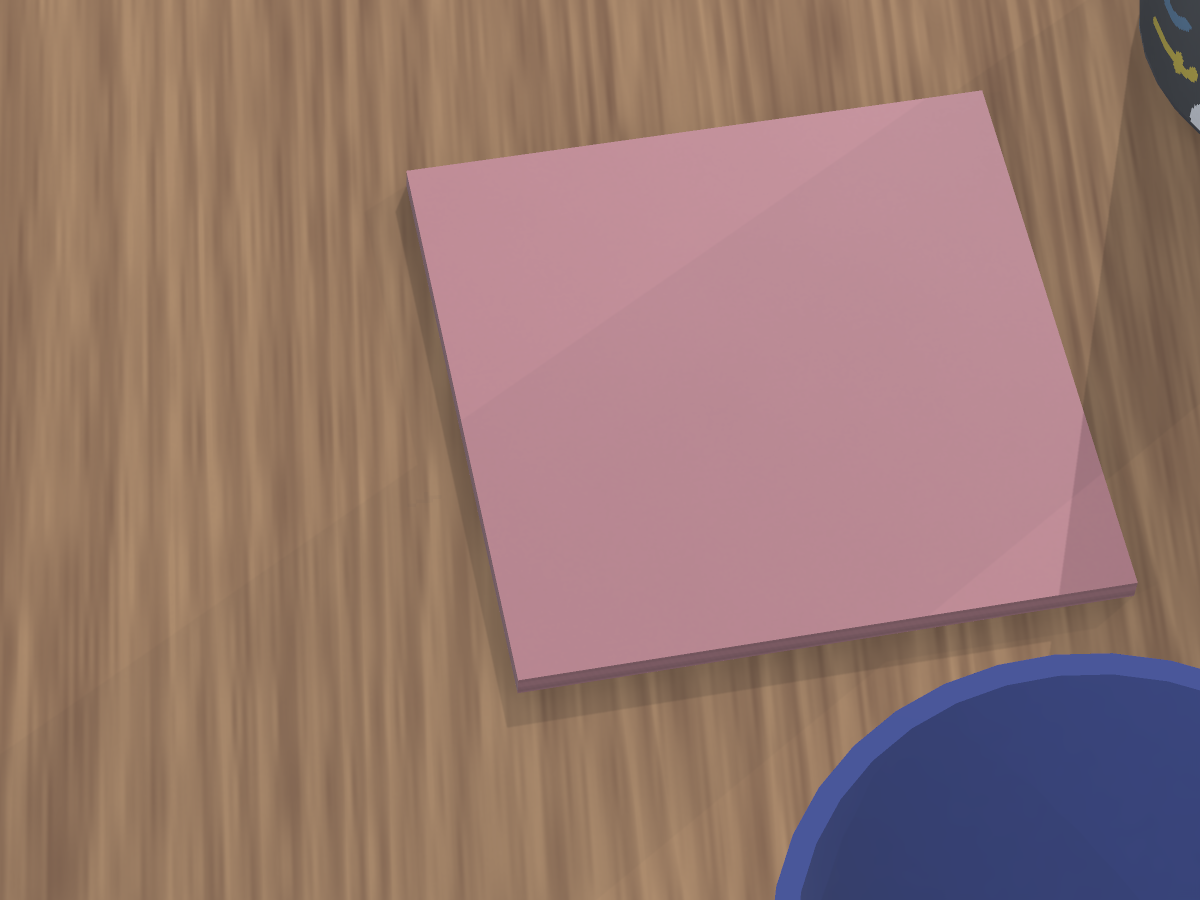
<question>To grasp the tile, what opening width is needed?</question>
<answer>0.095m</answer>
